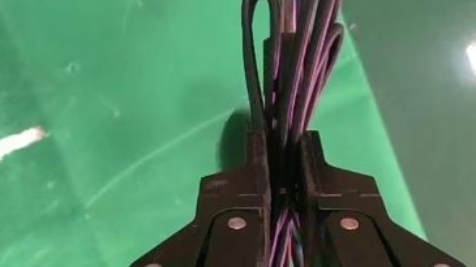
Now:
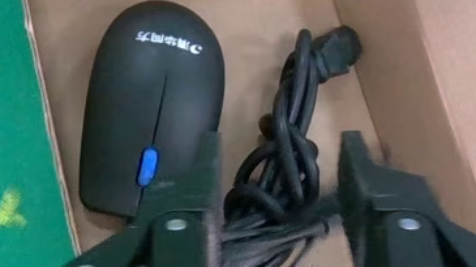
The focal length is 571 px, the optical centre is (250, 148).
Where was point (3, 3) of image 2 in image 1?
out of view
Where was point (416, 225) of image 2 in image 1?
on the gripper
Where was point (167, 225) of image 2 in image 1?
on the gripper
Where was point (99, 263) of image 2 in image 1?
on the gripper
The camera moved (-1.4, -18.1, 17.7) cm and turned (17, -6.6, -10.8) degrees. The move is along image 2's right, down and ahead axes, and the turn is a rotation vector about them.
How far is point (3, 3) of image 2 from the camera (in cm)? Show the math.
In image 1: out of view, so can't triangulate
Depth by eye ≈ 26.4 cm
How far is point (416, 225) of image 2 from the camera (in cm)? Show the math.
In image 1: it moves with the camera, so can't triangulate
Depth by eye ≈ 10.3 cm
